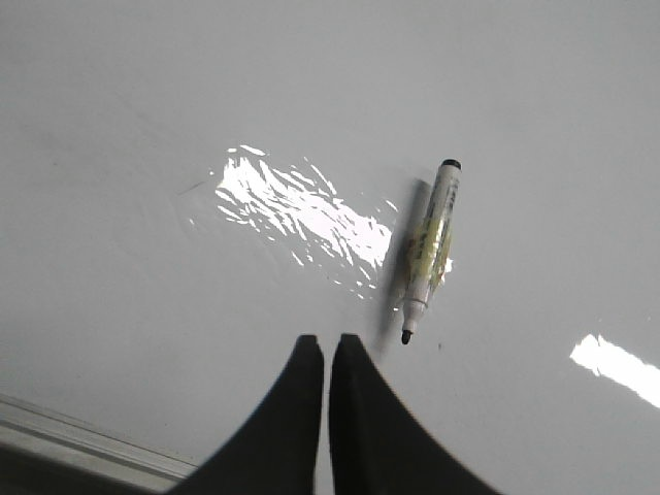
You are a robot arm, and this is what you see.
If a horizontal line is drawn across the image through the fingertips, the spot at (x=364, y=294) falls above it.
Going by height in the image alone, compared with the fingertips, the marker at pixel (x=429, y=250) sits higher.
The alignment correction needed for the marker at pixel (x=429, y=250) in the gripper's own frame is 6.4 centimetres to the right and 5.1 centimetres down.
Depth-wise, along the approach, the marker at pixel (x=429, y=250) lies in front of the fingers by 18.9 centimetres.
